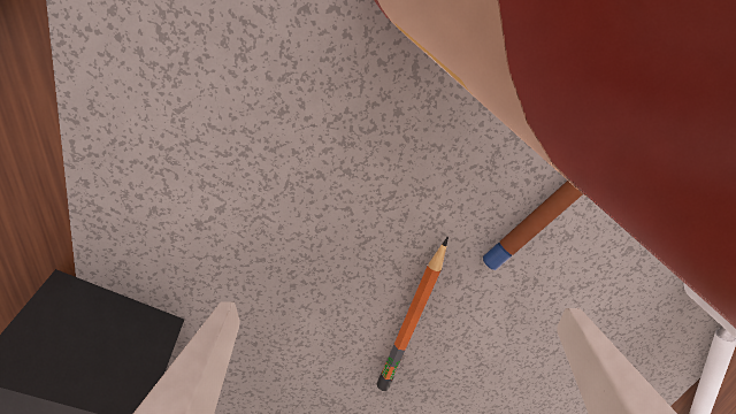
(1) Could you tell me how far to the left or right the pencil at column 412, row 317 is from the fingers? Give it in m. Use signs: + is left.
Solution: -0.011
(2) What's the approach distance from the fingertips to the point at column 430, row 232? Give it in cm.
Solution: 5.8
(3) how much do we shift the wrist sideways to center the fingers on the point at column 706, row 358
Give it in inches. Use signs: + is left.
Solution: -8.0
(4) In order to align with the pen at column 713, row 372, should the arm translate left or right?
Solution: right
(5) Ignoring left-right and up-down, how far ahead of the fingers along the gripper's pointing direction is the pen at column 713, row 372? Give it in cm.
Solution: 6.2
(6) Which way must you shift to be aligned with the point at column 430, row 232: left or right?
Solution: right
